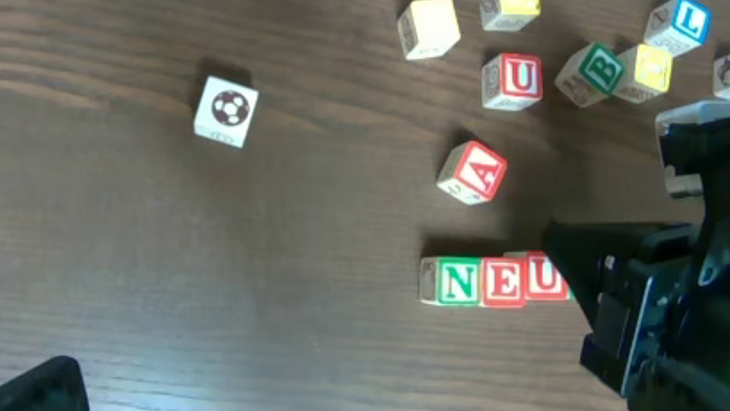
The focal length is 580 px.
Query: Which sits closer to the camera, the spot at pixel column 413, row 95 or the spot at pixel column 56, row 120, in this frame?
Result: spot at pixel column 56, row 120
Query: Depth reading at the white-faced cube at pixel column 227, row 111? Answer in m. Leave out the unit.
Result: 0.335
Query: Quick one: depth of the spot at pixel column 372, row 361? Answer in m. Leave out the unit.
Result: 0.372
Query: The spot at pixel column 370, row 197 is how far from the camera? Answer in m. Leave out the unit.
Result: 0.384
